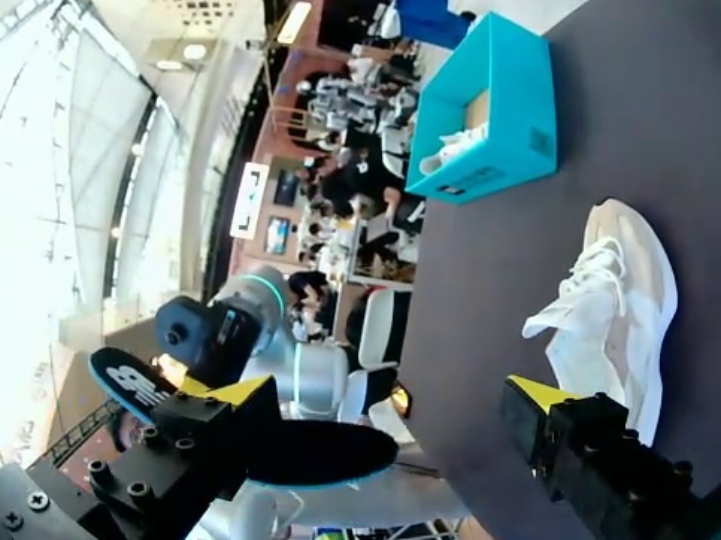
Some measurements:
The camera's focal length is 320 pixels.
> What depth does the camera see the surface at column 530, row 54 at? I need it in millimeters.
Around 401 mm.
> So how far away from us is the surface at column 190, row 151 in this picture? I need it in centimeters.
I'd estimate 540.8 cm.
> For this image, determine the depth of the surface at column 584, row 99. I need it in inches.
Roughly 13.5 in.
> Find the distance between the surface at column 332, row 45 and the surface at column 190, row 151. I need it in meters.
It's about 3.545 m.
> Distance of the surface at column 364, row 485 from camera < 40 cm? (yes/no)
no
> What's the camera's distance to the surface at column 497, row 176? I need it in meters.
0.506 m.
